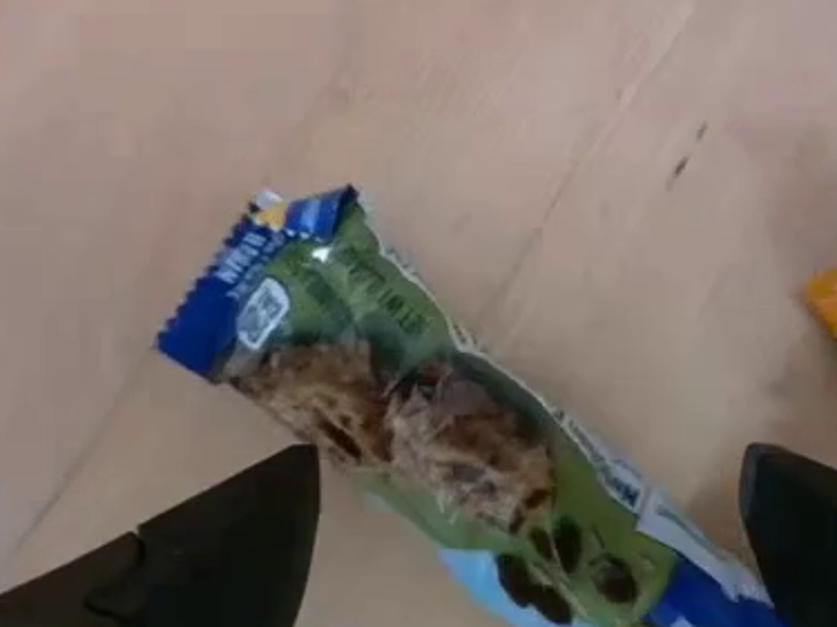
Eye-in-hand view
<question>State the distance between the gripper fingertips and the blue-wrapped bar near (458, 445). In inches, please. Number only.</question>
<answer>0.5</answer>
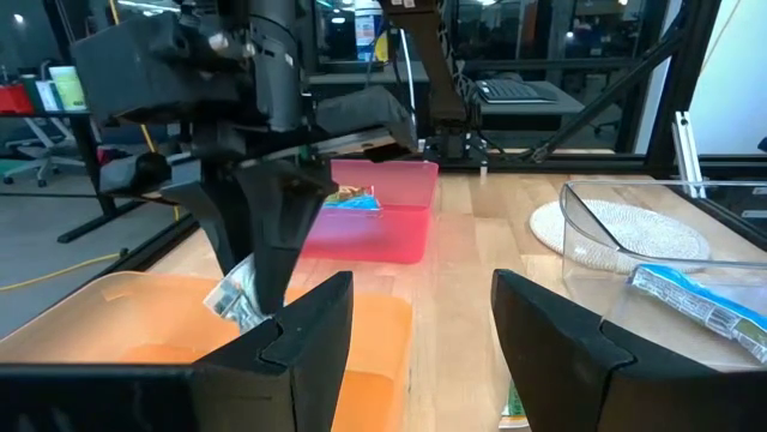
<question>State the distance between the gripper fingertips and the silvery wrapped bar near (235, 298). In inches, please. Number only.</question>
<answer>4.8</answer>
